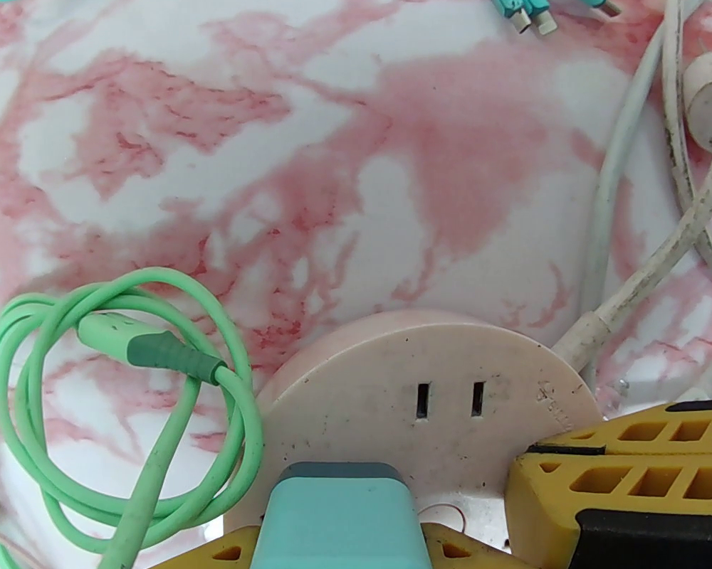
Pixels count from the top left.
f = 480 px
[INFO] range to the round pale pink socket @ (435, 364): 9.9 cm.
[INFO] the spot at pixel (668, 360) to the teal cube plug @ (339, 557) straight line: 13.4 cm.
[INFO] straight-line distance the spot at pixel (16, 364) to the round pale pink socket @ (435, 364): 13.1 cm.
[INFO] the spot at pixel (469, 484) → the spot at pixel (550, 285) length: 6.2 cm.
